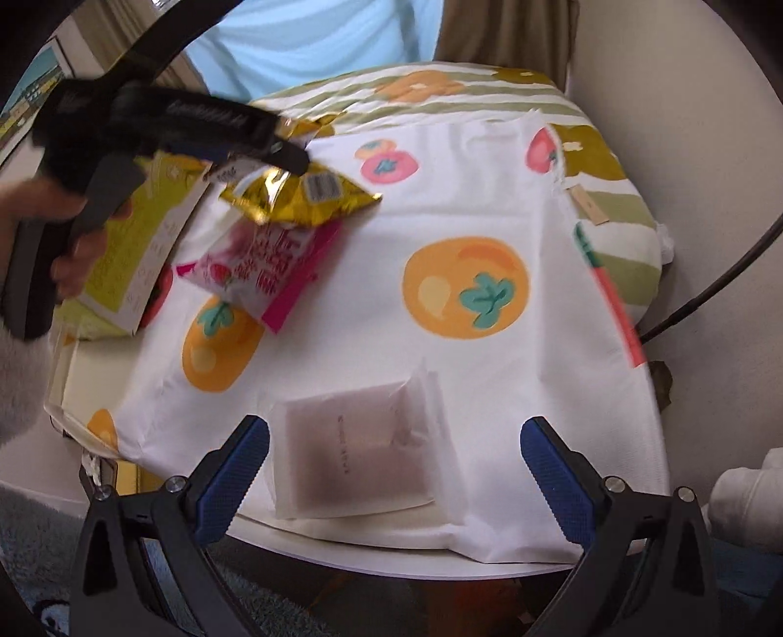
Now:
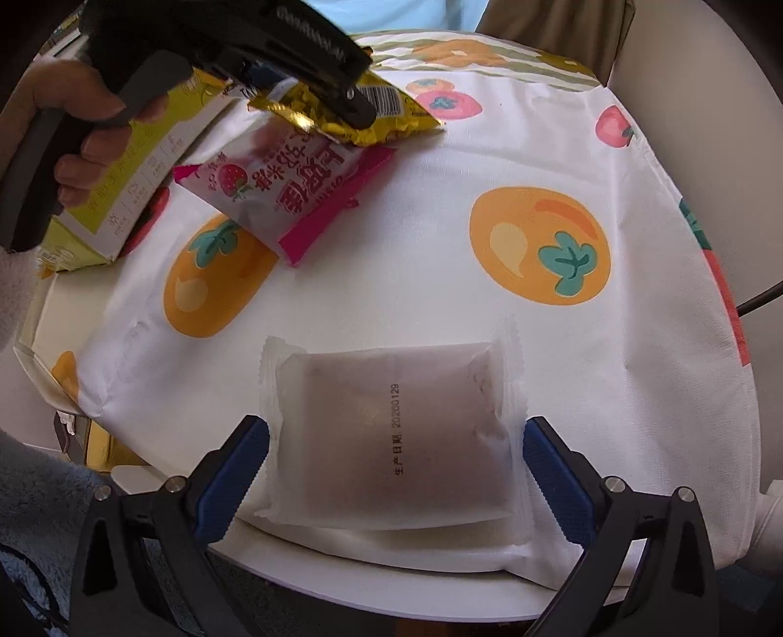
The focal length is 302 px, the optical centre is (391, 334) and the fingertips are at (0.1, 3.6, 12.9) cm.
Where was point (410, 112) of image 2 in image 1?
[349, 193]
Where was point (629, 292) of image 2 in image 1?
[543, 313]
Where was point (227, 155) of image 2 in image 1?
[213, 255]
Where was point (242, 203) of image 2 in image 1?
[231, 290]
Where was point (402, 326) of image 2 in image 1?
[352, 371]
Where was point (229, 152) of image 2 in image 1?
[214, 252]
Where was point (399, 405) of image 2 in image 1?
[344, 428]
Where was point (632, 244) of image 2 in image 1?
[547, 270]
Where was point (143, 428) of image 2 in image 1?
[181, 464]
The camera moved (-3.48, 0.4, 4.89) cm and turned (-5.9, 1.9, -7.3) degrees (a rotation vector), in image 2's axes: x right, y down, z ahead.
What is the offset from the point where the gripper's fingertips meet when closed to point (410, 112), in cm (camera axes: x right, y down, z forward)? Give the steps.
In image 1: (349, 193)
Lens distortion: too large to triangulate
Depth ≈ 16.0 cm
Right of the camera ≈ 1.3 cm
Down from the camera ≈ -14.6 cm
From the fingertips = (right, down, depth) − fingertips = (1.3, -14.6, 16.0) − (0.1, 3.6, 12.9) = (1.2, -18.2, 3.1) cm
If I closed now, would that point be between the fingertips? no
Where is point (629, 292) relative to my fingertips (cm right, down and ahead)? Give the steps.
In image 1: (543, 313)
Lens distortion: too large to triangulate
Depth ≈ 12.1 cm
Right of the camera ≈ 12.5 cm
Down from the camera ≈ -2.2 cm
From the fingertips = (right, down, depth) − fingertips = (12.5, -2.2, 12.1) − (0.1, 3.6, 12.9) = (12.4, -5.8, -0.8) cm
If I closed now, would that point be between the fingertips? no
